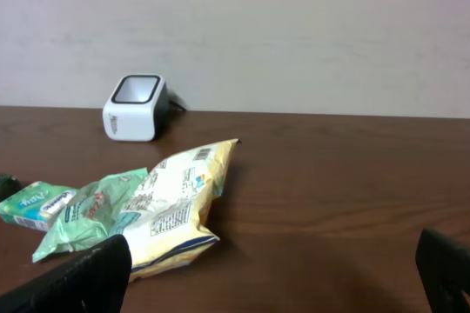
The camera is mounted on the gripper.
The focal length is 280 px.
- Where does the small teal pack near (30, 209) sit laterally compared with the fingertips? Tell me briefly.
- Estimate: 26 cm left.
- From fingertips to the green pouch near (84, 222), what's the distance? Tell me briefly.
- Looks like 26 cm.
- So how far away from us is the small teal pack near (30, 209) in this picture? Tell me briefly.
- The small teal pack near (30, 209) sits about 31 cm away.
